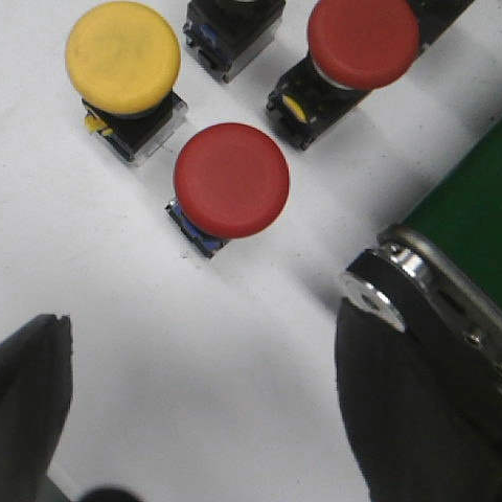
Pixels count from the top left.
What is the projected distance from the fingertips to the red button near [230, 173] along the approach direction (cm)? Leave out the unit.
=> 6.6
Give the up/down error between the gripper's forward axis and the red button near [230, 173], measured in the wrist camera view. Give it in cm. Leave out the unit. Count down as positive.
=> -3.0
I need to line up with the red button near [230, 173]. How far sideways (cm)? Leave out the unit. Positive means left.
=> -1.0
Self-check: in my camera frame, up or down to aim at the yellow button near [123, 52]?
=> up
